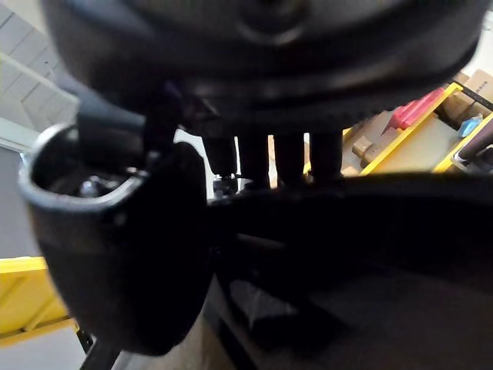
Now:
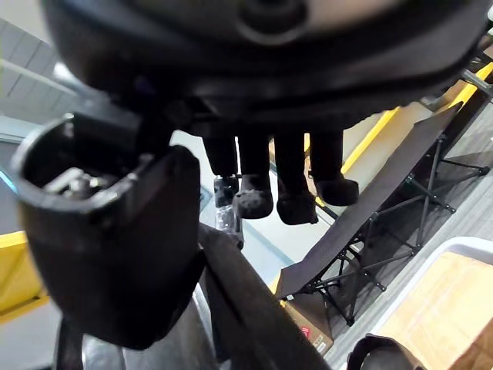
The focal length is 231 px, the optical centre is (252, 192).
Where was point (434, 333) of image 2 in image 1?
out of view
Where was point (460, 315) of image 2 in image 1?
out of view
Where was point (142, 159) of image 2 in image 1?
on the gripper
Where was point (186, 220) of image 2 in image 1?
on the gripper
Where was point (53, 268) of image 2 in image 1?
on the gripper
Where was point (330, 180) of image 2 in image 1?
moved
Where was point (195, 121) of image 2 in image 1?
on the gripper
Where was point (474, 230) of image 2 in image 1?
out of view
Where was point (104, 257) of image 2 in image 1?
on the gripper
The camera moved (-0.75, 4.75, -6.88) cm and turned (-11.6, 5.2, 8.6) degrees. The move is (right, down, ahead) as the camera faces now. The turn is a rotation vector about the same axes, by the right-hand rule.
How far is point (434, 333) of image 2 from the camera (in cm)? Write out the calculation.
Same point in image 1: out of view, so can't triangulate
Estimated depth: about 32.3 cm
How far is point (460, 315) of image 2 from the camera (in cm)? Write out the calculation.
Same point in image 1: out of view, so can't triangulate
Estimated depth: about 30.4 cm
